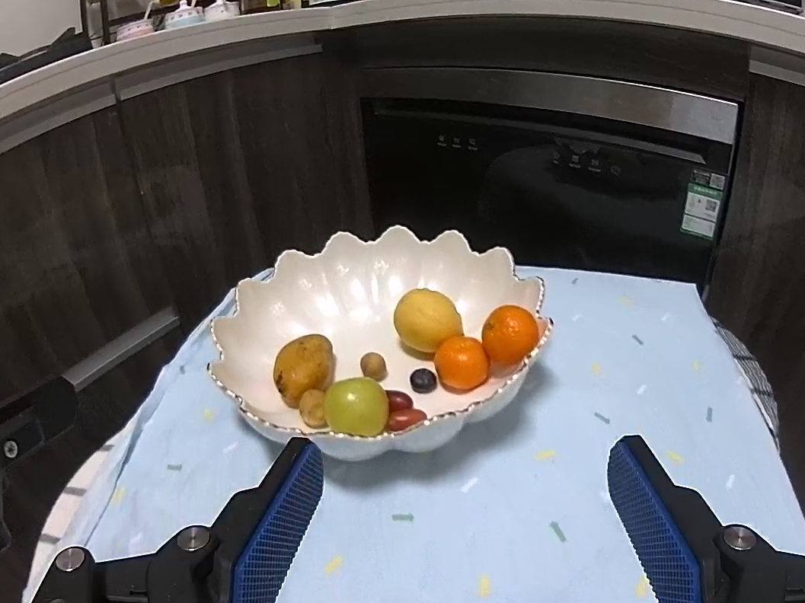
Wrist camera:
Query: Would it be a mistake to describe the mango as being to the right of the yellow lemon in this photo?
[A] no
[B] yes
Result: B
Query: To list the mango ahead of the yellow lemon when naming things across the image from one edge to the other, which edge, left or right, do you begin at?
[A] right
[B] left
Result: B
